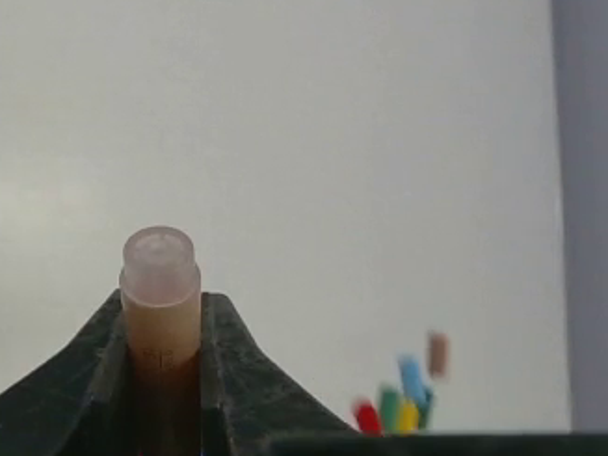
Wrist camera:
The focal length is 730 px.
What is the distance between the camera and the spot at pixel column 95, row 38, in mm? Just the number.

327

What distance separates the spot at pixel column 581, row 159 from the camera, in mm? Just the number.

809

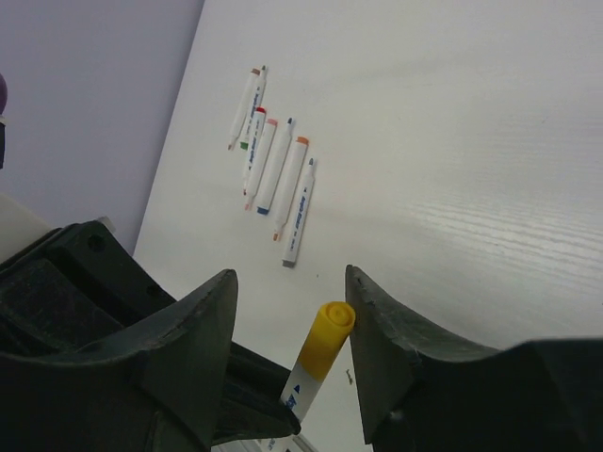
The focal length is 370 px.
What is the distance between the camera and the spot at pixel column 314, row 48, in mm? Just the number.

415

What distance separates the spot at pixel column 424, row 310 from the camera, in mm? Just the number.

257

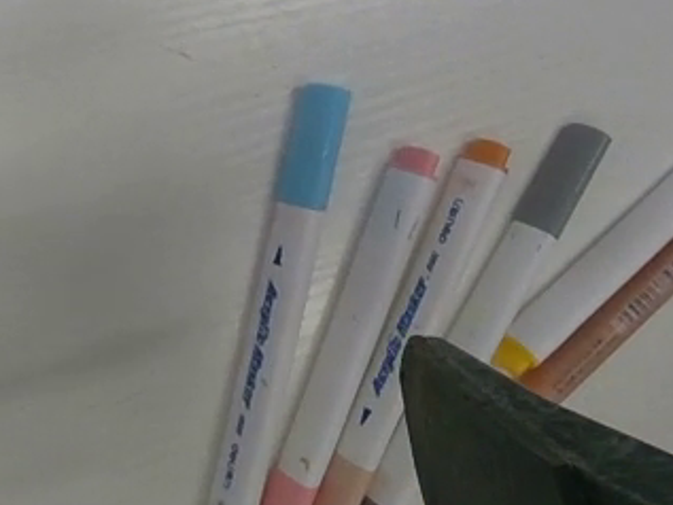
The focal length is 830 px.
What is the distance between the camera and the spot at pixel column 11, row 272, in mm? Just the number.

192

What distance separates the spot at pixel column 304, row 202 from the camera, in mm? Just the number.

211

